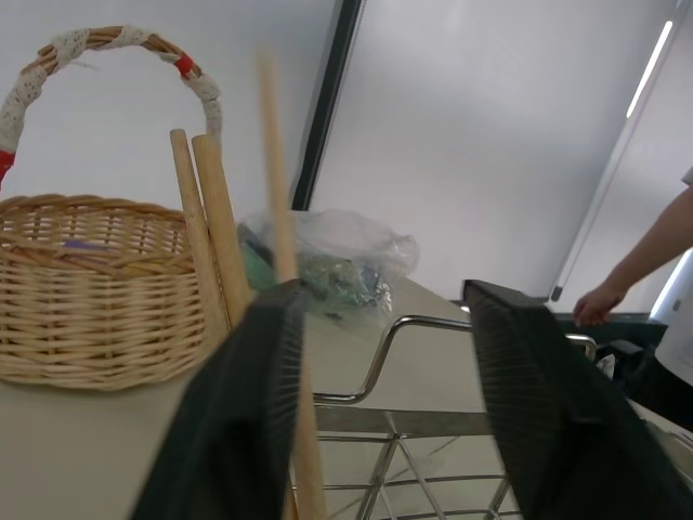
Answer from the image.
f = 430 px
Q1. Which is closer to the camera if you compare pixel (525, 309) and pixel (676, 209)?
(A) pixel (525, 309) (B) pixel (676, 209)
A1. A

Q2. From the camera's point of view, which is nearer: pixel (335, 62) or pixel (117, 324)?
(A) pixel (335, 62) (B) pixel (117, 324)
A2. B

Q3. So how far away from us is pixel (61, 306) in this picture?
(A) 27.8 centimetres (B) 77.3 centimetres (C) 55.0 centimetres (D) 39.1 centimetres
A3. A

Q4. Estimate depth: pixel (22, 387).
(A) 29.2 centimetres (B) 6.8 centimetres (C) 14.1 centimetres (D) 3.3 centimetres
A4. A

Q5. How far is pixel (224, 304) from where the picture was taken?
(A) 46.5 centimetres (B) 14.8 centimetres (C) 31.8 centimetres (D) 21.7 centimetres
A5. B

